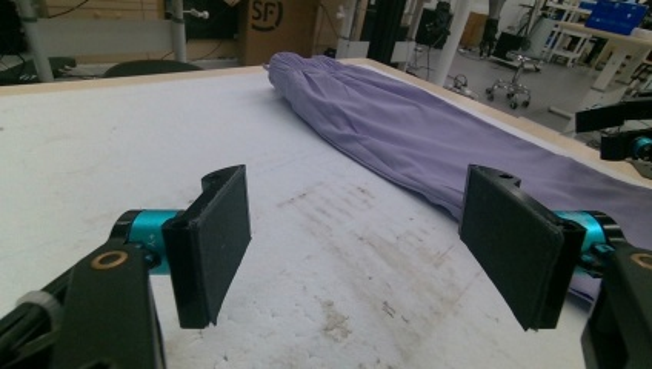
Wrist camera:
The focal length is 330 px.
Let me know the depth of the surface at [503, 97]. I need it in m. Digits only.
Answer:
3.072
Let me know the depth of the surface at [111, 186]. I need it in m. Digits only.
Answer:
0.216
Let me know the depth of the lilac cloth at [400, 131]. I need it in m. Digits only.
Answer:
0.338
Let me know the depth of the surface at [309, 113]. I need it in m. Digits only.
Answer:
0.329
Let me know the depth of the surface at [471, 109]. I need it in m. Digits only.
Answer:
0.494
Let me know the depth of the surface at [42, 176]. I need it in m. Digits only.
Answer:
0.213
